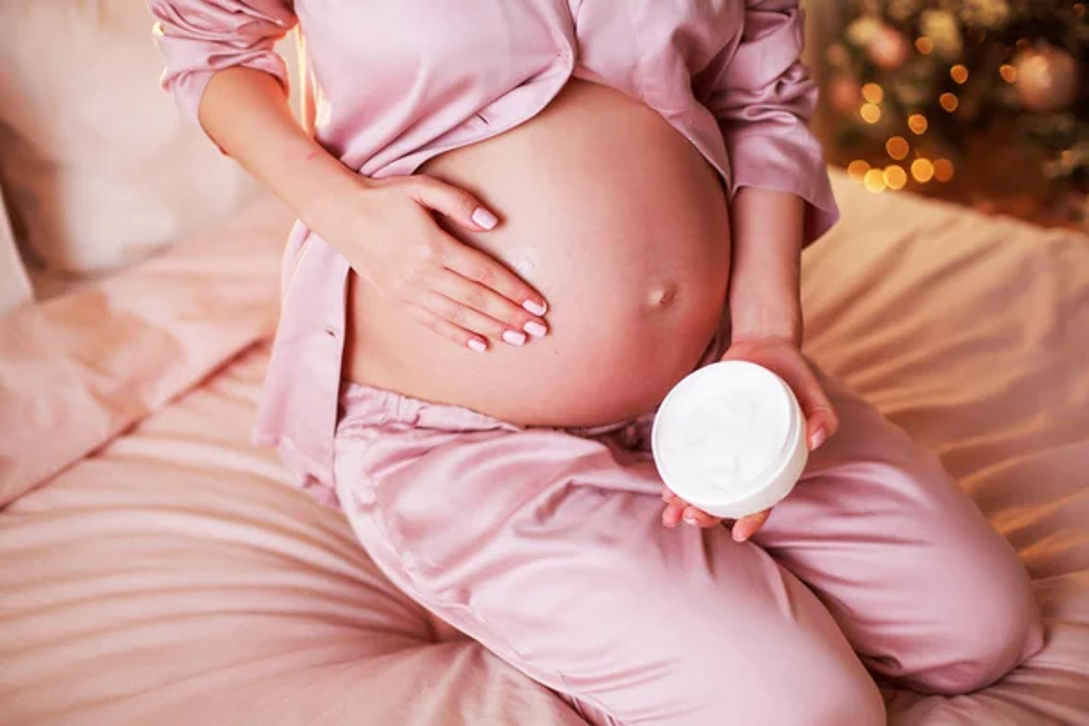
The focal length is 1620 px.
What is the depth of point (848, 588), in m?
1.138
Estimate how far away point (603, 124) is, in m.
1.128
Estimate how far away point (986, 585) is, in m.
1.118
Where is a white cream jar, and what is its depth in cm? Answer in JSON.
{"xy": [730, 440], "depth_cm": 102.8}
